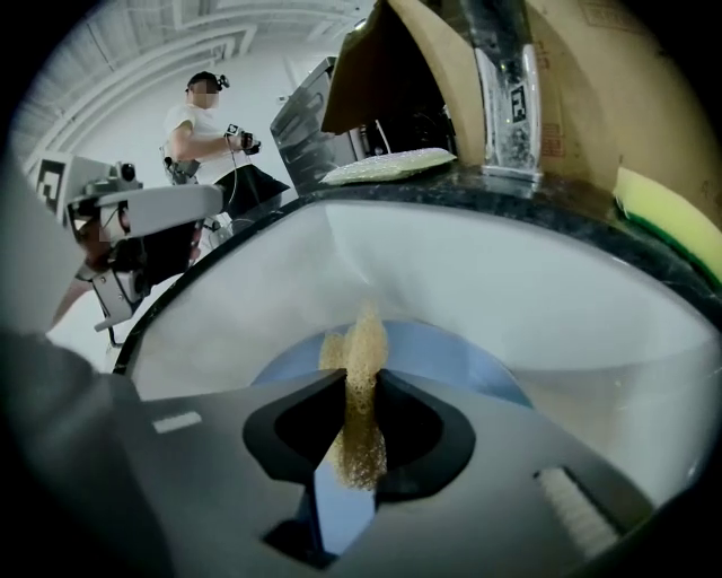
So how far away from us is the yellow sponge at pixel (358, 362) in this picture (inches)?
3.9 inches.

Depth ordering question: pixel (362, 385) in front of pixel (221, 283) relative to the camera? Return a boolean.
True

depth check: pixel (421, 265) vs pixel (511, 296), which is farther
Pixel (421, 265).

